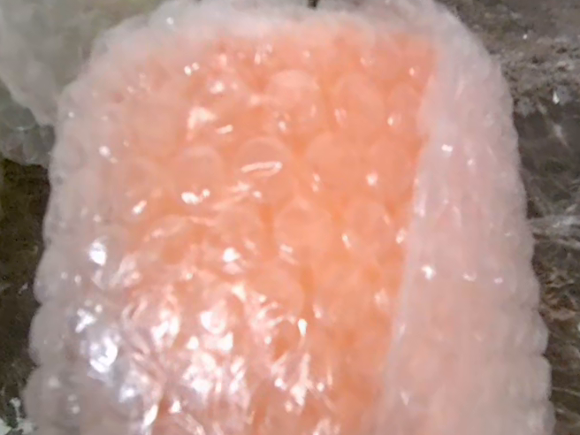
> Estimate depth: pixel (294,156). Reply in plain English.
Relative to the camera, pixel (294,156) sits at a depth of 11.2 cm.
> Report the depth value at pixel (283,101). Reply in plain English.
In camera coordinates, pixel (283,101) has a depth of 11.4 cm.
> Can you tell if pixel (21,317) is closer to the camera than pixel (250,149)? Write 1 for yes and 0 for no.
0
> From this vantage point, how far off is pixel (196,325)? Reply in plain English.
The camera is separated from pixel (196,325) by 10.9 cm.
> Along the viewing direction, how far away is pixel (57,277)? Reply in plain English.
The camera sees pixel (57,277) at a depth of 11.8 cm.
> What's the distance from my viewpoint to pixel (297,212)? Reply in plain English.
The range from the camera to pixel (297,212) is 11.1 cm.
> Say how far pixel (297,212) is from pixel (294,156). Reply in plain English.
As the crow flies, pixel (297,212) to pixel (294,156) is 1.0 cm.
